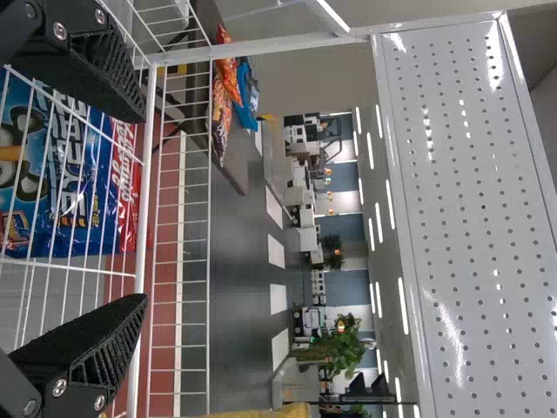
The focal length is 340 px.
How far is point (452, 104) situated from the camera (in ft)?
1.49

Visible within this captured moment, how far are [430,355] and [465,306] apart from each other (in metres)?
0.07

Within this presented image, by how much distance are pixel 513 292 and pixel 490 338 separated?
2.34 inches

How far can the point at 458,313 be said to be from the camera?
390mm

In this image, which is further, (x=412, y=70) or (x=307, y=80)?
(x=307, y=80)

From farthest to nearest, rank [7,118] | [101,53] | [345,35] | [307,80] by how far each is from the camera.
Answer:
[307,80] → [345,35] → [7,118] → [101,53]

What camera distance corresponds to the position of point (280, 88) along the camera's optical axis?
2289 mm

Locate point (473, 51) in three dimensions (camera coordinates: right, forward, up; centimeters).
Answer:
(26.4, 47.1, 21.6)

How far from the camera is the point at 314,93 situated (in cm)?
237.1

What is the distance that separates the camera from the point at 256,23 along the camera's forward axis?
1.93 meters

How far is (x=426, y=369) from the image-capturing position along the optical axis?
14.93 inches

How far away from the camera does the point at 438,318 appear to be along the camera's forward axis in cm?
39.1

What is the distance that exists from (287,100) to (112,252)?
2168 millimetres

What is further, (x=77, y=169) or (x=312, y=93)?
(x=312, y=93)

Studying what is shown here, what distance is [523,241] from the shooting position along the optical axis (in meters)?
0.40

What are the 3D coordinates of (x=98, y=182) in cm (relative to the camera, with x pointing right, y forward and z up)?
(-23.4, 43.5, 3.1)

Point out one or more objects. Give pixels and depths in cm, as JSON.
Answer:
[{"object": "perforated white panel", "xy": [461, 173], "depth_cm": 43.1}]

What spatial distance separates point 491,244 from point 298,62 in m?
1.90
